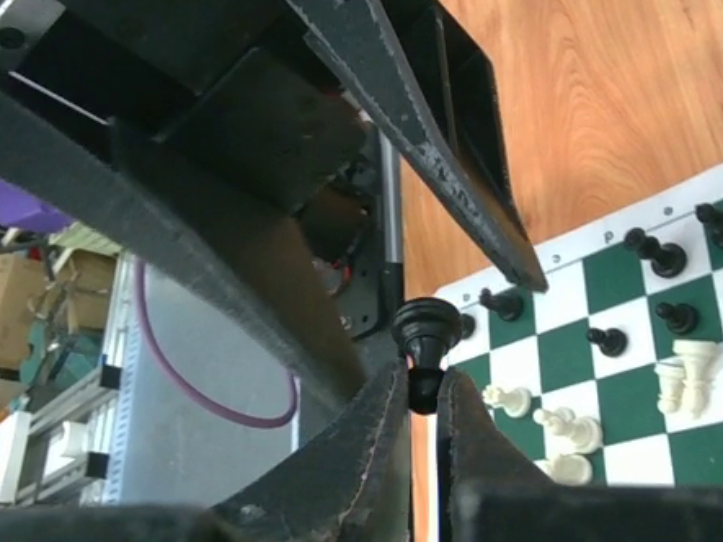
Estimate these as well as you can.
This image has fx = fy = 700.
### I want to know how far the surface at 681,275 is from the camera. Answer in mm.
343

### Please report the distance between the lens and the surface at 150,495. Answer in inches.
29.6

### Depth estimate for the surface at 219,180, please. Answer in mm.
208

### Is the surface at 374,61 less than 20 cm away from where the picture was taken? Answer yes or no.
Yes.

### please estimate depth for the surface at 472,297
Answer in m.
0.464

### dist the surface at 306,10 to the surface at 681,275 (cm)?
26.6

